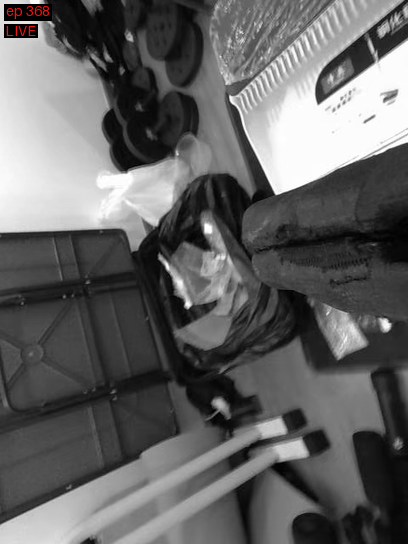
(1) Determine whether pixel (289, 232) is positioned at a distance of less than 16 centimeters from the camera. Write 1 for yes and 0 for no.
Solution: 1
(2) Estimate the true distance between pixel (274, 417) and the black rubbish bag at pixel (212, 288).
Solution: approx. 46.1 centimeters
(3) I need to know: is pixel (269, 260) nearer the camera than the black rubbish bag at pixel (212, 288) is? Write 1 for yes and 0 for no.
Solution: 1
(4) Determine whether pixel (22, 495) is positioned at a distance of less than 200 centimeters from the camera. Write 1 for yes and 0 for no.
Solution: 1
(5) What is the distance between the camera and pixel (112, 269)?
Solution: approx. 132.1 centimeters
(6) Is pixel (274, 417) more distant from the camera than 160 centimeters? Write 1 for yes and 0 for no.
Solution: 0
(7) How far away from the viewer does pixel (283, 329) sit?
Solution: approx. 75.1 centimeters
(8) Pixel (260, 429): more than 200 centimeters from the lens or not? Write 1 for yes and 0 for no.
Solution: 0
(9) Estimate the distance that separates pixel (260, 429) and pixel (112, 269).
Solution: approx. 76.6 centimeters
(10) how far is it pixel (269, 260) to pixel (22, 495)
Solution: approx. 117.7 centimeters
